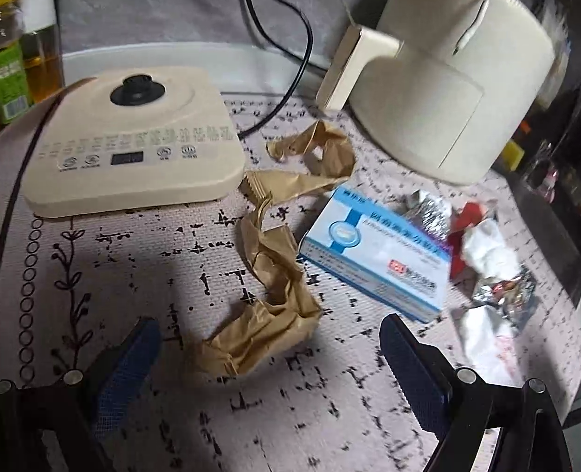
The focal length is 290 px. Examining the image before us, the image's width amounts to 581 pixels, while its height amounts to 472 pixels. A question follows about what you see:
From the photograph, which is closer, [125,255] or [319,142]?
[125,255]

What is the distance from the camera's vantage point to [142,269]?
0.510ft

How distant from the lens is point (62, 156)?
0.154 meters

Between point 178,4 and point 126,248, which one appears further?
point 178,4

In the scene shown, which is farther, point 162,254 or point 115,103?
point 115,103

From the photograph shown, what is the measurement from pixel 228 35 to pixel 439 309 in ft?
1.272

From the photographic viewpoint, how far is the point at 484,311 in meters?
0.209

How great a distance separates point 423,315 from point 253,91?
13.13 inches

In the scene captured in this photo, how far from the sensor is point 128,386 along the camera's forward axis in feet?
0.237

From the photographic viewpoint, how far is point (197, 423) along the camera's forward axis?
0.113 meters

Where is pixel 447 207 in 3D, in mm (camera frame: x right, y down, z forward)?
(158, -28, 255)

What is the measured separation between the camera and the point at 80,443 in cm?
3.6

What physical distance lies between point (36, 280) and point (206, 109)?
0.198 metres

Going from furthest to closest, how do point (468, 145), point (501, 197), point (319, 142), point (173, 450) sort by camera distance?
1. point (501, 197)
2. point (468, 145)
3. point (319, 142)
4. point (173, 450)

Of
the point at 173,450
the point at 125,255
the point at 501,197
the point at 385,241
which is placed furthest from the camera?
the point at 501,197

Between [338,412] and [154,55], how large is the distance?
0.411m

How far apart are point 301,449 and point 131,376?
0.096 meters

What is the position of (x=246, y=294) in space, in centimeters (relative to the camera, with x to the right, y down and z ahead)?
(-2.6, 3.5, 16.6)

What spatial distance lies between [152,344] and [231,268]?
0.083 metres

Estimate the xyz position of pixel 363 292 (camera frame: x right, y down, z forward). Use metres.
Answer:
(0.051, 0.039, 0.191)

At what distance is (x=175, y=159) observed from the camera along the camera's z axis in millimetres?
181

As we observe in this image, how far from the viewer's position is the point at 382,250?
0.184m

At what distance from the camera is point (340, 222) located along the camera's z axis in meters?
0.191
